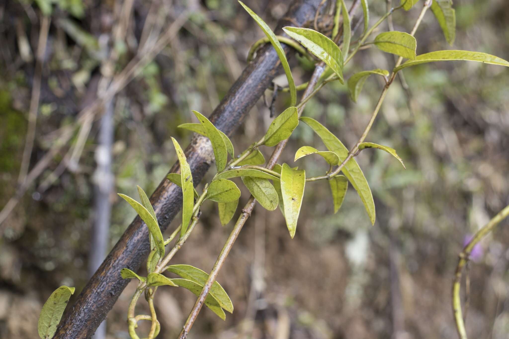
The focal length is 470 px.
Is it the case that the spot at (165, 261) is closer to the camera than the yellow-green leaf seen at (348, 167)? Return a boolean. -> True
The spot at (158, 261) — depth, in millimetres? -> 246 mm
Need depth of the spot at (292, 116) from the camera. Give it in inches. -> 9.5 in
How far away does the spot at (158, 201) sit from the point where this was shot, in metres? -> 0.270 m
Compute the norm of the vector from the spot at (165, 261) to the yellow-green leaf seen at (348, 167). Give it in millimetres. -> 120 mm
